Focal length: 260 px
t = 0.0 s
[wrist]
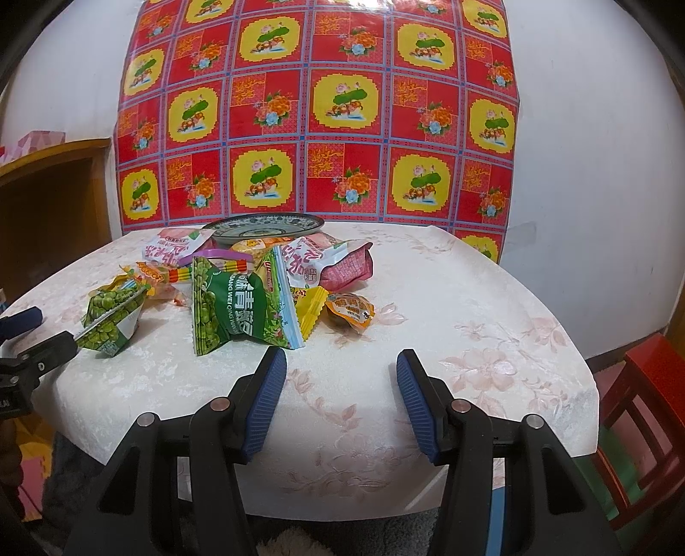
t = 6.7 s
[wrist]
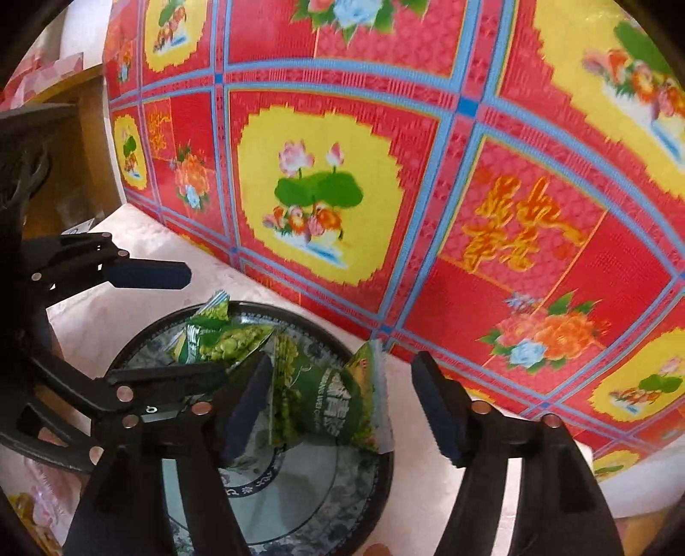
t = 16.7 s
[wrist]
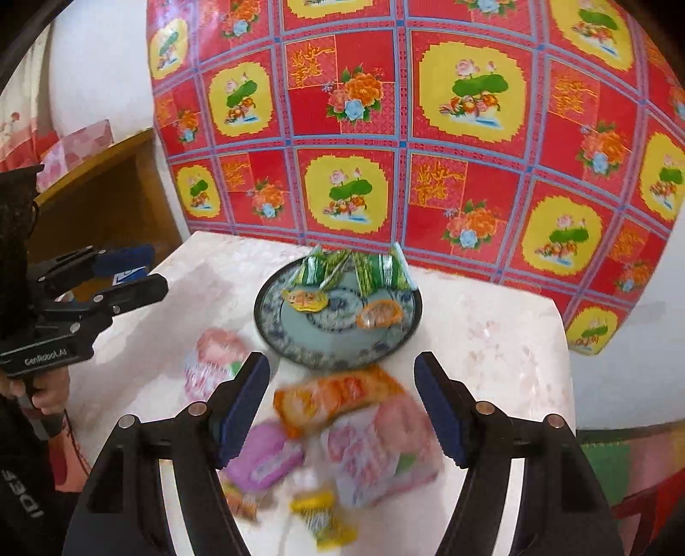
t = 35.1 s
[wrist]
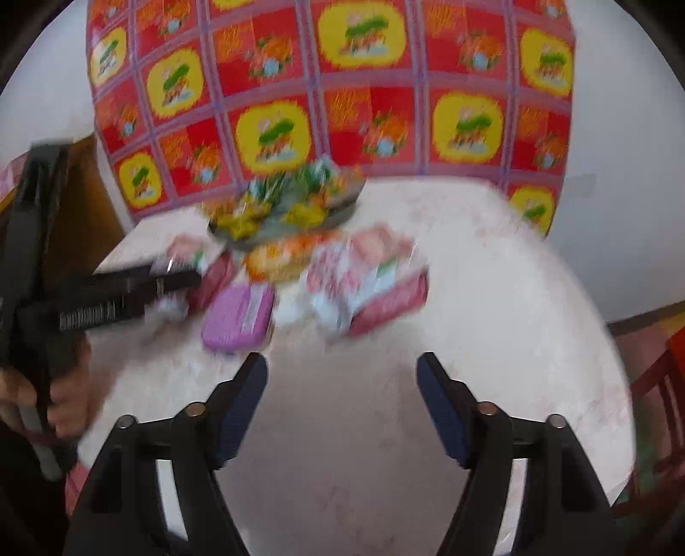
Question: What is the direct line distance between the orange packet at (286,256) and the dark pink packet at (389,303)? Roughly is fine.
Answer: 9 cm

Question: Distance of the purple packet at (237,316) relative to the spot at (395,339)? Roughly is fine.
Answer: 10 cm

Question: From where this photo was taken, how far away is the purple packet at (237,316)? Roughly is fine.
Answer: 16 cm

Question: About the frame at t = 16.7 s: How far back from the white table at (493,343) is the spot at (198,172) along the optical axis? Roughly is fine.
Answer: 15 cm

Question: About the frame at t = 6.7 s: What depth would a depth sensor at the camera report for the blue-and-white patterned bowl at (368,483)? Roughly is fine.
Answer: 10 cm

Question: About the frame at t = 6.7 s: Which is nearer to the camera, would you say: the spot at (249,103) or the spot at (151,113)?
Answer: the spot at (249,103)

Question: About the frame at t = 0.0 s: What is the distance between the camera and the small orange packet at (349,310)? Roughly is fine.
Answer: 15 cm

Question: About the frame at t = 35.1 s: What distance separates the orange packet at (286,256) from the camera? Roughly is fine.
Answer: 19 cm

